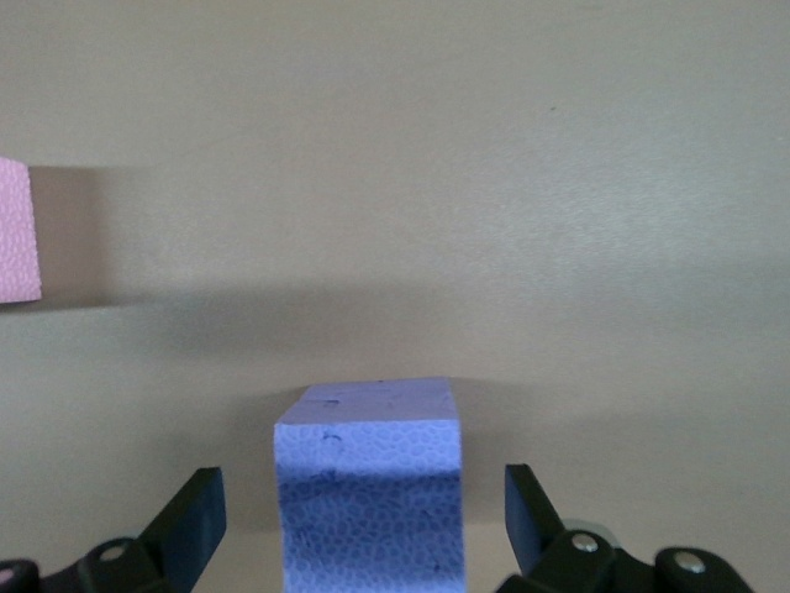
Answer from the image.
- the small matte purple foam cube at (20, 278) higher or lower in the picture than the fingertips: higher
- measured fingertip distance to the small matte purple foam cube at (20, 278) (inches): 6.7
